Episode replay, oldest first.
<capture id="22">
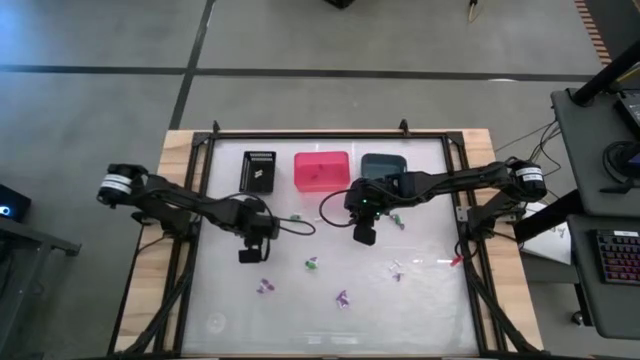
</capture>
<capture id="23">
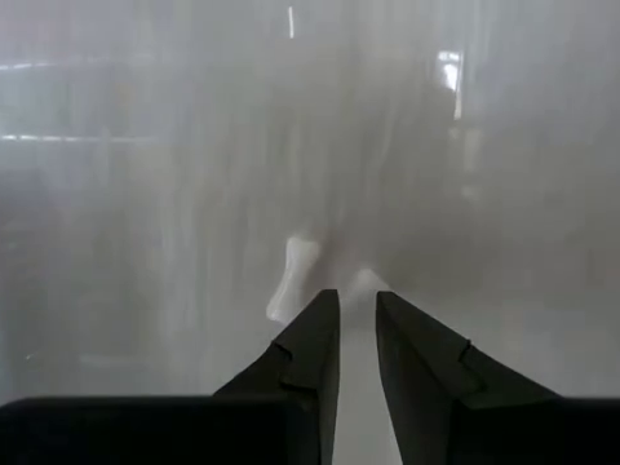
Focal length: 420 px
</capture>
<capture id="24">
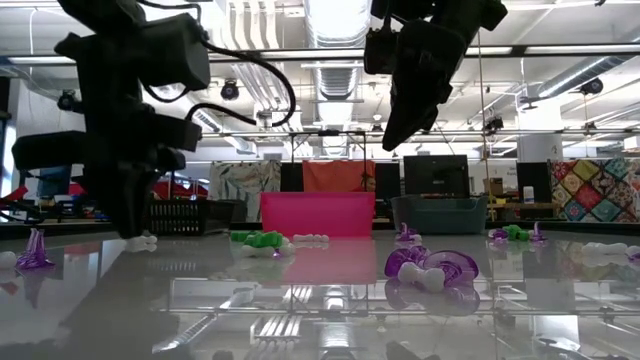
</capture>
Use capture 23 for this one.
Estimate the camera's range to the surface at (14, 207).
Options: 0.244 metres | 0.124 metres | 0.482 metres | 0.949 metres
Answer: 0.124 metres
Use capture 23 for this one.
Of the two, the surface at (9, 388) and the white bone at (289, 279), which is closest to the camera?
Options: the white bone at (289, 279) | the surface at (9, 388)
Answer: the white bone at (289, 279)
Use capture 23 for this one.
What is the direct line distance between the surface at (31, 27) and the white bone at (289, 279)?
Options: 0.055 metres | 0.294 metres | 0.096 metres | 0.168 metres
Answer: 0.096 metres
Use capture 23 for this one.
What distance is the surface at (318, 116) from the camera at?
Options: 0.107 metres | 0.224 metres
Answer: 0.107 metres
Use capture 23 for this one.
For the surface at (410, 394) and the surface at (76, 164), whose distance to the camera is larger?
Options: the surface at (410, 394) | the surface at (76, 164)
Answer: the surface at (76, 164)
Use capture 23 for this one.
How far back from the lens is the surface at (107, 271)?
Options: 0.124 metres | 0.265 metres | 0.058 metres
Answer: 0.124 metres
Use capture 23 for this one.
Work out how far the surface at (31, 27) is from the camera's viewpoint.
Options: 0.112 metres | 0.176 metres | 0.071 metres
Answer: 0.112 metres
